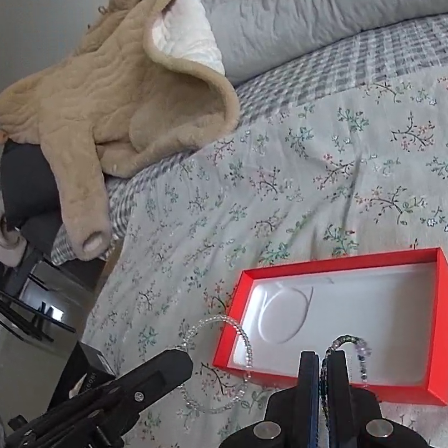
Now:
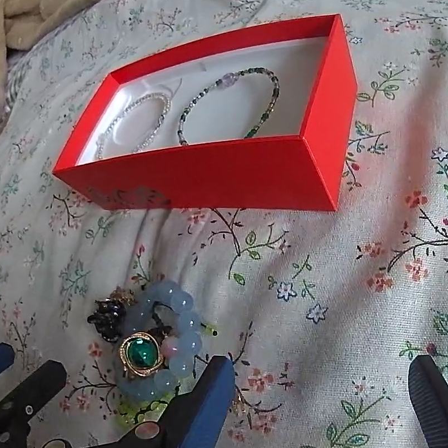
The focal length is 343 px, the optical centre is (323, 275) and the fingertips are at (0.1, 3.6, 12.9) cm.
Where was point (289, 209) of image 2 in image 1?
[414, 404]
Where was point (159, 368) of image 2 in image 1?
out of view
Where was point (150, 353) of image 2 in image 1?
out of view
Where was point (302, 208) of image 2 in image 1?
[424, 404]
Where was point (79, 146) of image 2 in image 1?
[231, 341]
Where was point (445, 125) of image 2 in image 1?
out of view
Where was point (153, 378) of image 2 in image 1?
out of view
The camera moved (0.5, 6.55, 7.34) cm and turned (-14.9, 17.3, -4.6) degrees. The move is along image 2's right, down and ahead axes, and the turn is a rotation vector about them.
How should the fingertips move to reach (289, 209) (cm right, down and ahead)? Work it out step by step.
In image 1: (414, 404)
Lens distortion: too large to triangulate
Depth ≈ 17.8 cm
Right of the camera = (x - centre x) × depth / focal length = (289 - 323) × 17.8 / 343 = -1.8 cm
Down from the camera = (y - centre y) × depth / focal length = (209 - 275) × 17.8 / 343 = -3.4 cm
From the fingertips = (right, down, depth) - fingertips = (-1.8, -3.4, 17.8) - (0.1, 3.6, 12.9) = (-1.9, -7.0, 4.9) cm
Between the fingers? no
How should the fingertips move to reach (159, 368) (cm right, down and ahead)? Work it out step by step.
In image 1: out of view, so can't triangulate
Depth ≈ 15.2 cm
Right of the camera ≈ -8.2 cm
Down from the camera ≈ 4.6 cm
From the fingertips = (right, down, depth) - fingertips = (-8.2, 4.6, 15.2) - (0.1, 3.6, 12.9) = (-8.3, 1.0, 2.3) cm
Between the fingers? no
